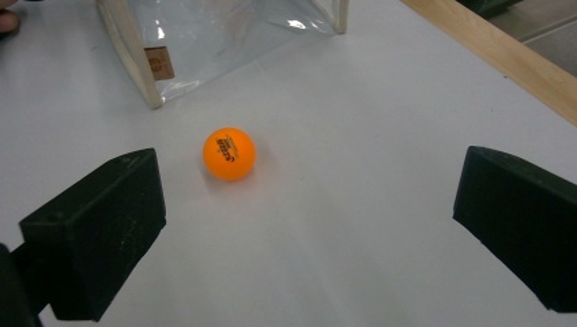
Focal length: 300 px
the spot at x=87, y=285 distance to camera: 6 centimetres
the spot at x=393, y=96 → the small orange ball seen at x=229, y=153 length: 18 centimetres
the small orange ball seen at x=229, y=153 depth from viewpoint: 21 centimetres
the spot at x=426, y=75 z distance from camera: 30 centimetres
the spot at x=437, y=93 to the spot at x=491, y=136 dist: 6 centimetres
